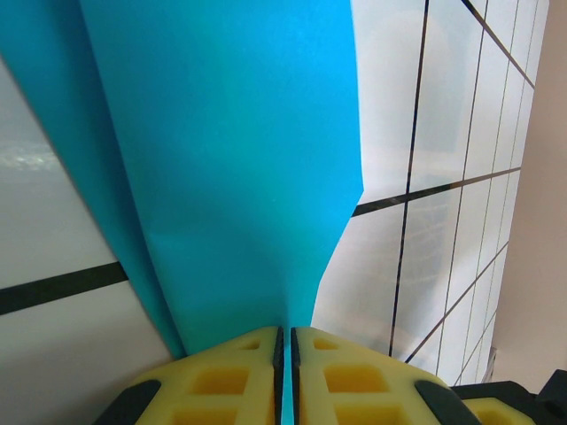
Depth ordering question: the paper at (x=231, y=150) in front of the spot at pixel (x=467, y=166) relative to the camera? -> Yes.
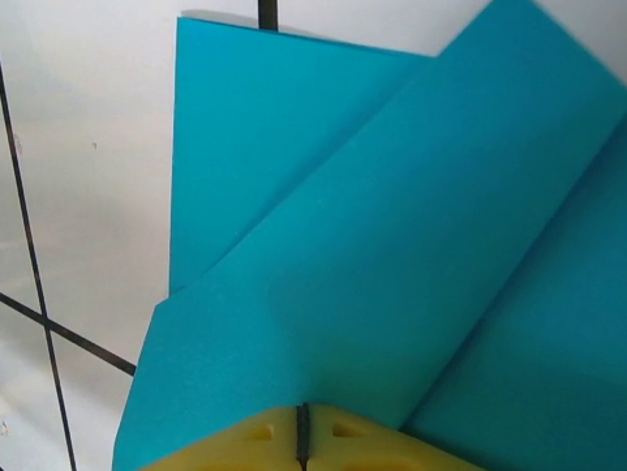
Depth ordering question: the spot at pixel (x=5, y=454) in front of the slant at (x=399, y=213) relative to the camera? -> No.
